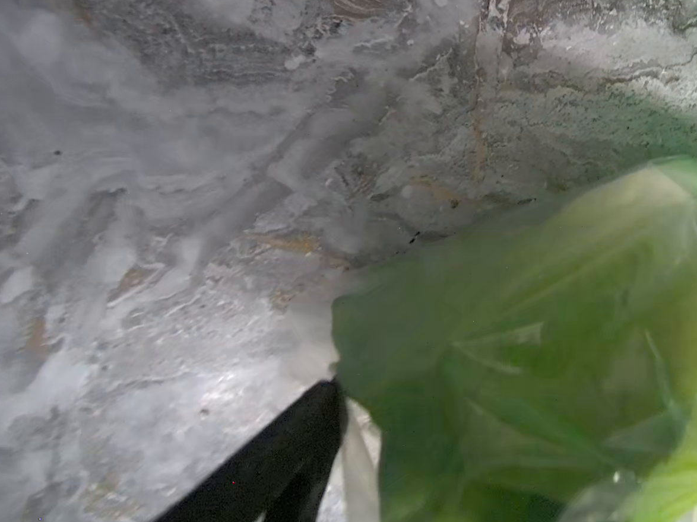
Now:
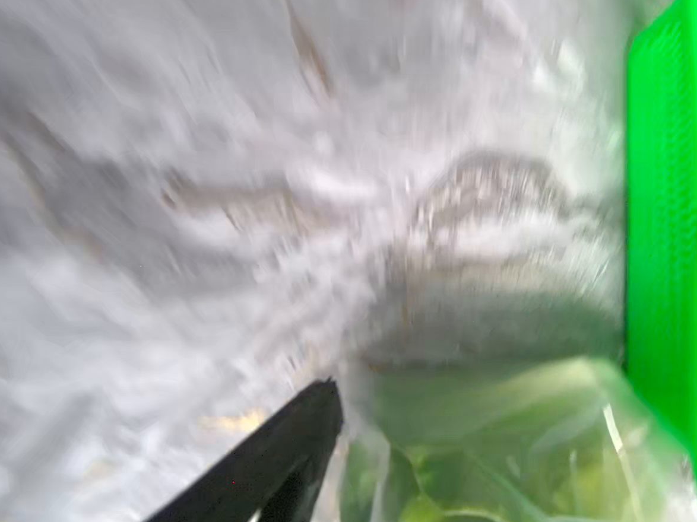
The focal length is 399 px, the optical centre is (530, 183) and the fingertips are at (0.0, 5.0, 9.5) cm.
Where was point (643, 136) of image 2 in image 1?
out of view
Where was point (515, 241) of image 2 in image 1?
[617, 52]
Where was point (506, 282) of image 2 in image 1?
[605, 104]
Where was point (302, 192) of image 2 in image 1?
out of view
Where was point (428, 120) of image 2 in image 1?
out of view
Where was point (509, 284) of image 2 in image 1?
[609, 108]
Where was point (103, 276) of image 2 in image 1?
[93, 42]
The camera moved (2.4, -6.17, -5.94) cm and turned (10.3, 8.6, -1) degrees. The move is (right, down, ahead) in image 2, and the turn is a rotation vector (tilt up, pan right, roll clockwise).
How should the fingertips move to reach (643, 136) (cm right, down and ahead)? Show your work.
Match in image 1: out of view, so can't triangulate
Depth ≈ 31.7 cm
Right of the camera ≈ 8.9 cm
Down from the camera ≈ -3.5 cm
From the fingertips = (right, down, depth) - fingertips = (8.9, -3.5, 31.7) - (0.0, 5.0, 9.5) = (8.9, -8.5, 22.2) cm
If I closed now, would that point be between the fingertips? no
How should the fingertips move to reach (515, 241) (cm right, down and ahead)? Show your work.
Match in image 1: (617, 52)
Lens distortion: small, but non-square pixels can throw off triangulation
Depth ≈ 27.6 cm
Right of the camera ≈ -1.1 cm
Down from the camera ≈ 3.7 cm
From the fingertips = (right, down, depth) - fingertips = (-1.1, 3.7, 27.6) - (0.0, 5.0, 9.5) = (-1.1, -1.3, 18.1) cm
If I closed now, would that point be between the fingertips? no
